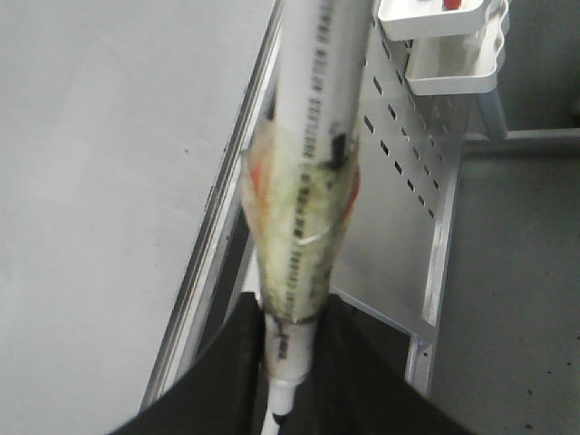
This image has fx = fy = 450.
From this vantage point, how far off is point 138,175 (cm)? 17.9 centimetres
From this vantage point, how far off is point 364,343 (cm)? 8.9 centimetres
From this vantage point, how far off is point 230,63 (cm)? 22.3 centimetres
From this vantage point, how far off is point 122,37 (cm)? 17.1 centimetres
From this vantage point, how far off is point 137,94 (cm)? 17.8 centimetres
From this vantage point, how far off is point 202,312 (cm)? 21.1 centimetres
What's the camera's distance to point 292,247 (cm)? 8.7 centimetres
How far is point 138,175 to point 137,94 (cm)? 3.2 centimetres
